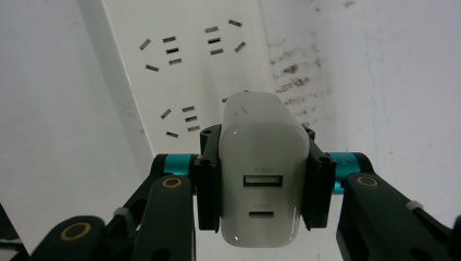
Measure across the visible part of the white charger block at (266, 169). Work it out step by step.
Physical span ~ 2.9 cm
Endpoints: (222, 169), (304, 169)
Span in pixels = 304 - 222 = 82 px
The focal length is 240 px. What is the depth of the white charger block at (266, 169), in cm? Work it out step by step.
Depth = focal length * physical span / span in pixels = 240 * 2.9 / 82 = 8.5 cm
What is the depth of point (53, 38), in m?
0.16
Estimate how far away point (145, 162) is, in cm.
18.2
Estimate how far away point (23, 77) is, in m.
0.16
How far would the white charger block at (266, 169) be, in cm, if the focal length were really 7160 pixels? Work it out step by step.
Depth = focal length * physical span / span in pixels = 7160 * 2.9 / 82 = 253.2 cm
